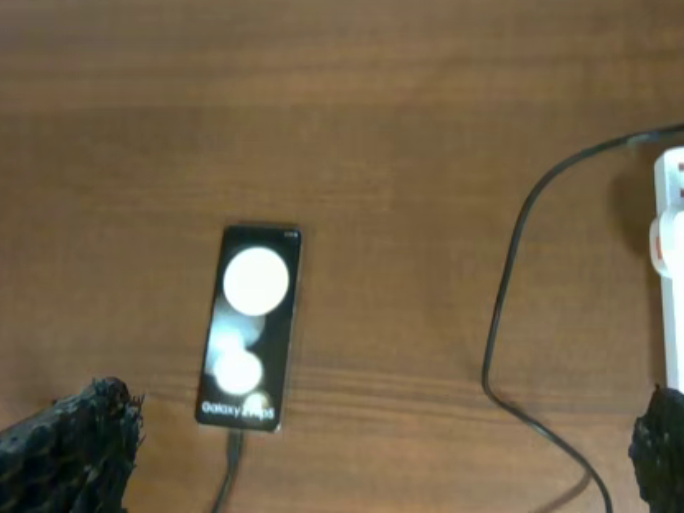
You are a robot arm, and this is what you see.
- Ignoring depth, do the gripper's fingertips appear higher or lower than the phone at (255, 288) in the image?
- The gripper's fingertips are lower in the image.
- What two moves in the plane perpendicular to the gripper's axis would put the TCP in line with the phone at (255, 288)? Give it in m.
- It's 0.117m left and 0.171m down.
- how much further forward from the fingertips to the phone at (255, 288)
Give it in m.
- The phone at (255, 288): 0.311m.
